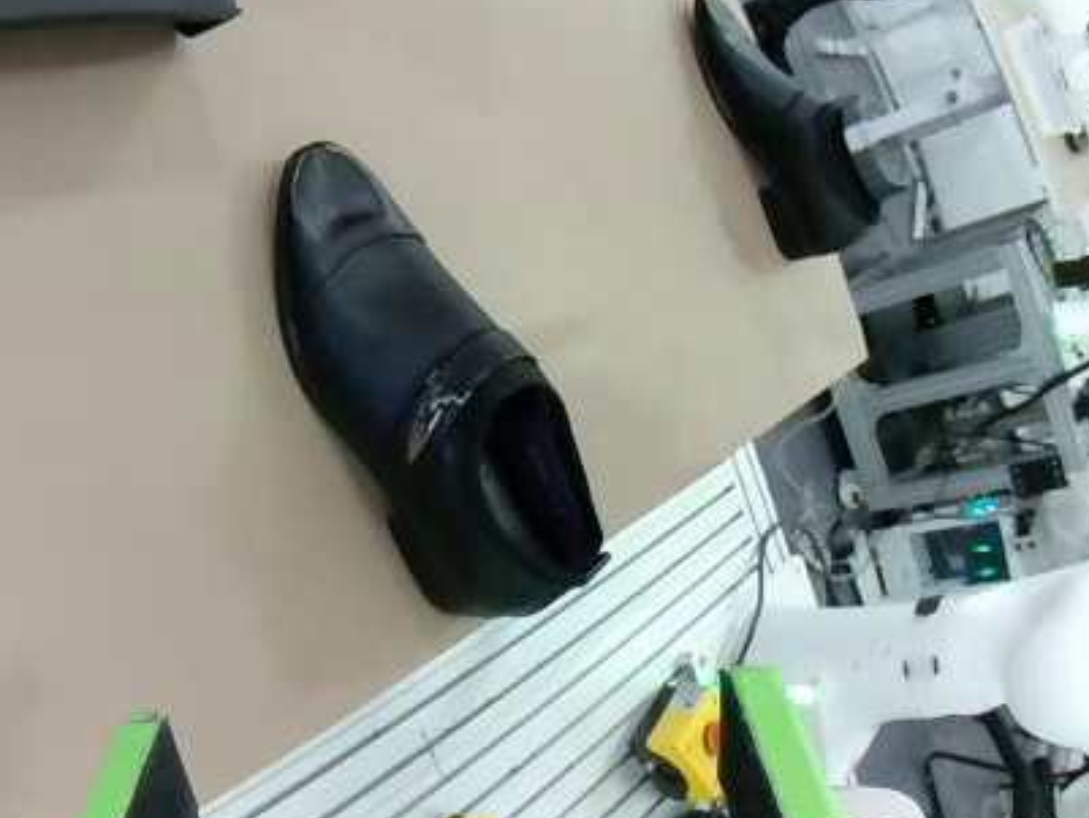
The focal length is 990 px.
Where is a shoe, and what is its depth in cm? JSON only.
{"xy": [444, 406], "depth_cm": 47.4}
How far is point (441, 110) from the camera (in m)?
0.62
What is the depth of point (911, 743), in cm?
272.5
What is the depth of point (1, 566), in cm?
39.6
